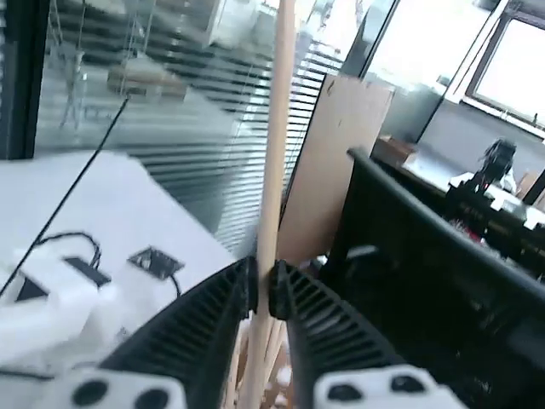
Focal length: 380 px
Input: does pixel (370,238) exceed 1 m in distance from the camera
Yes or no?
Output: no
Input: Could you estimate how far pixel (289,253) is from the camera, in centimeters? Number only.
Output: 143
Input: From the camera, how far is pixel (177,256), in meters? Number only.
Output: 0.57
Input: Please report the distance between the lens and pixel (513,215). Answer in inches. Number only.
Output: 44
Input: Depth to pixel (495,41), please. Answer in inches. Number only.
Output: 76
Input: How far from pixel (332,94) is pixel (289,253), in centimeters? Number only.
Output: 59
